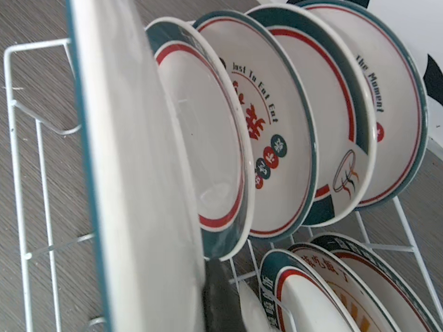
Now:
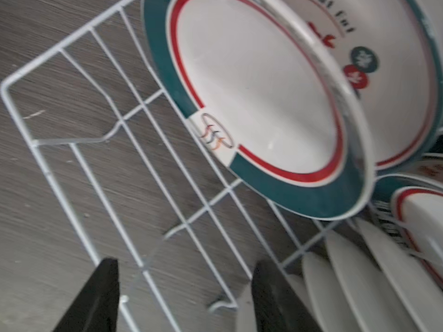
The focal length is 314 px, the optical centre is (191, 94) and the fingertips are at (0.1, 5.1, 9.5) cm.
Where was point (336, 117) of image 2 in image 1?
[243, 177]
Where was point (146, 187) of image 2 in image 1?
[81, 188]
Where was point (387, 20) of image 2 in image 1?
[294, 123]
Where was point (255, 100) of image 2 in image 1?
[195, 146]
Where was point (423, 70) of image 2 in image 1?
[307, 169]
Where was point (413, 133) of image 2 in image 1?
[292, 214]
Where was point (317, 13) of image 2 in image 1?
[258, 100]
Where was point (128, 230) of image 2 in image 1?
[51, 221]
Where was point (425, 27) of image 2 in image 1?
[312, 138]
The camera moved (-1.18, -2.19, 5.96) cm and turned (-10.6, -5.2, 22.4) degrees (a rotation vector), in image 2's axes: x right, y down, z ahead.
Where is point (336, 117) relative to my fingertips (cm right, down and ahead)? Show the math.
Match in image 1: (243, 177)
Lens distortion: small
With the camera's turn undone = (243, 177) rotated by (10.6, 5.2, -22.4) degrees = (287, 88)
Disparity in x = 287 − 336 = -49 px
Pixels from centre = 287 − 191 = 96 px
Depth = (focal length × move right − pixels from centre × move ahead) ÷ disparity = (314 × (-1.18) − 96 × 5.96) ÷ (-49) = (-370.52 − 572.16) ÷ (-49) = -942.68 ÷ (-49) = 19.2 cm
Right of the camera = (x − centre x) × depth ÷ focal length = (336 − 191) × 19.2 ÷ 314 = 8.9 cm
Down from the camera = (y − centre y) × depth ÷ focal length = (117 − 94) × 19.2 ÷ 314 = 1.4 cm
Offset = (right, down, depth) − fingertips = (8.9, 1.4, 19.2) − (0.1, 5.1, 9.5) = (8.8, -3.7, 9.7) cm
Between the fingers? no
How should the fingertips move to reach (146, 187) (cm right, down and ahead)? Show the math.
Match in image 1: (81, 188)
Lens distortion: small
With the camera's turn undone = (81, 188) rotated by (10.6, 5.2, -22.4) degrees = (146, 154)
Disparity in y = 154 − 187 = -33 px
Pixels from centre = 154 − 94 = 60 px
Depth = (focal length × move down − pixels from centre × move ahead) ÷ disparity = (314 × (-2.19) − 60 × 5.96) ÷ (-33) = (-687.66 − 357.6) ÷ (-33) = -1045.26 ÷ (-33) = 31.7 cm
Right of the camera ≈ -4.5 cm
Down from the camera ≈ 8.7 cm
Offset = (right, down, depth) − fingertips = (-4.5, 8.7, 31.7) − (0.1, 5.1, 9.5) = (-4.6, 3.6, 22.2) cm
Between the fingers? no
